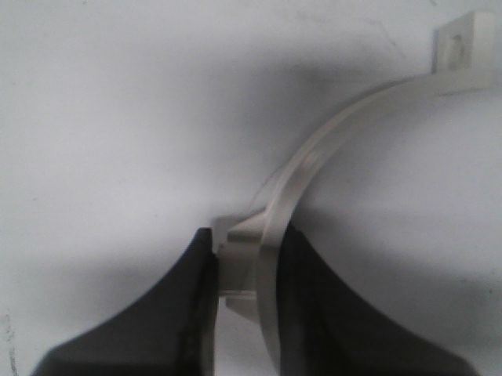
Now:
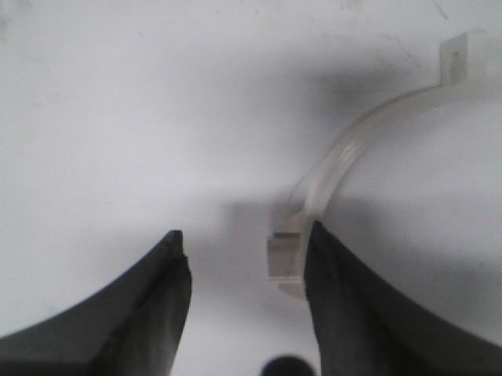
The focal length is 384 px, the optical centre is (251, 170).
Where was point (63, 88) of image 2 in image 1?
out of view
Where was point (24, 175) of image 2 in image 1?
out of view
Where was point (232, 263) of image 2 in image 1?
hidden
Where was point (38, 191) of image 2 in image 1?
out of view
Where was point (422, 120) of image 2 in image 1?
[406, 111]
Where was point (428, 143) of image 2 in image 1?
[412, 138]
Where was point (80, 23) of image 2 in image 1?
out of view
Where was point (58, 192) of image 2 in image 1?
out of view
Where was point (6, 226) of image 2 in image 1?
out of view
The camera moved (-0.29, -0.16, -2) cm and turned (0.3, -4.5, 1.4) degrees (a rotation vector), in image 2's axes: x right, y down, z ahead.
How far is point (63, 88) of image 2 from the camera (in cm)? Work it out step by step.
Match in image 1: out of view, so can't triangulate
Estimated depth ≈ 15.1 cm
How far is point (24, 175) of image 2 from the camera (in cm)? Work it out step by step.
Match in image 1: out of view, so can't triangulate
Estimated depth ≈ 15.8 cm
